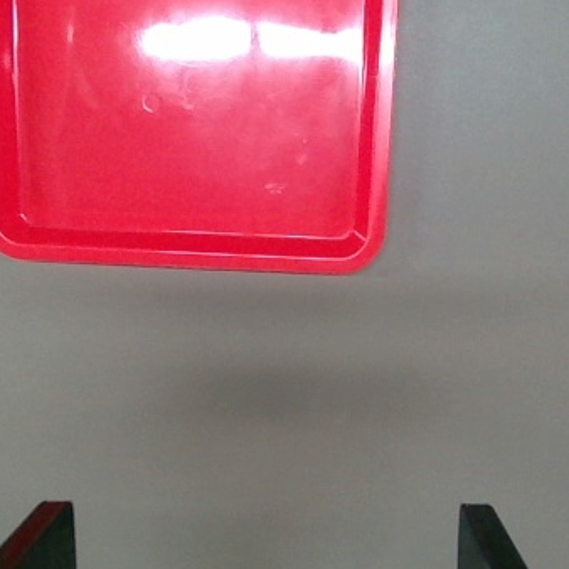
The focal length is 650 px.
Input: I need to know whether the red tray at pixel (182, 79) is less than 0.2 m from the hand's fingertips. Format: JSON
Output: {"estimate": false}
